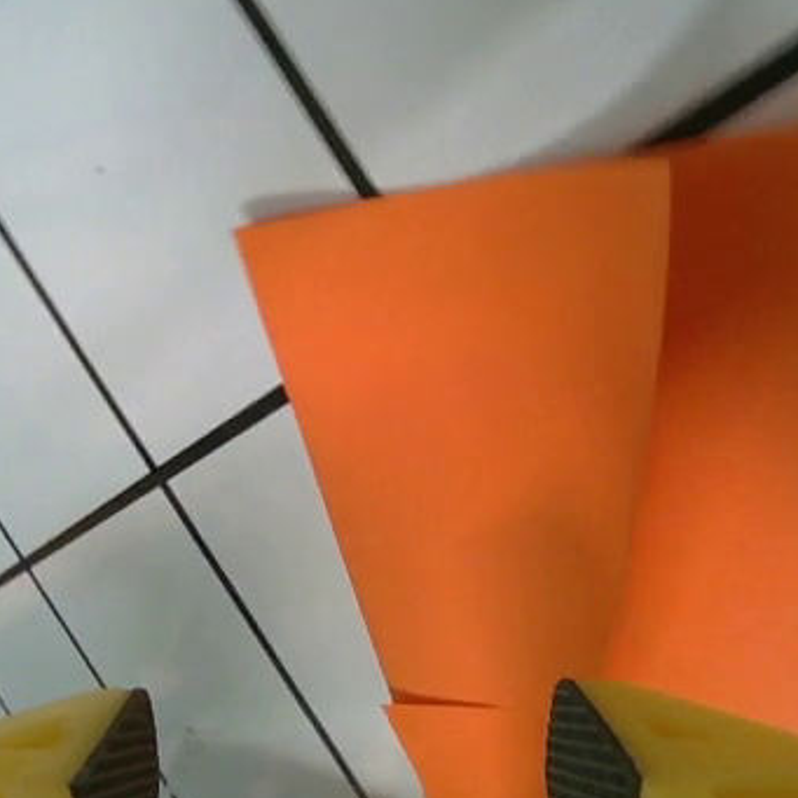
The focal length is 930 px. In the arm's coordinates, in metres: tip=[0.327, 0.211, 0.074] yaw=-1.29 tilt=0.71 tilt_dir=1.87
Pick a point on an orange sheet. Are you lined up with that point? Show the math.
Orange sheet: pixel (579, 382)
Spot straight below the gripper: (622, 477)
Offset right in the picture ≈ -0.008 m
Offset up in the picture ≈ 0.014 m
Picture right, in the arm's axes = (cos(yaw), sin(yaw)) = (cos(-1.29), sin(-1.29)) = (0.277, -0.961)
Picture up, in the arm's axes = (-sin(yaw), cos(yaw)) = (0.961, 0.277)
Move = offset right * picture right + offset up * picture up = -0.008 * (0.277, -0.961) + 0.014 * (0.961, 0.277) = (0.011, 0.012) m
New position = tip + move = (0.327, 0.211) + (0.011, 0.012) = (0.338, 0.223) m
Length of the move = sqrt(0.011^2 + 0.012^2) = 0.016 m
Lined up (within 0.02 m)? 0.016 < 0.02, so yes
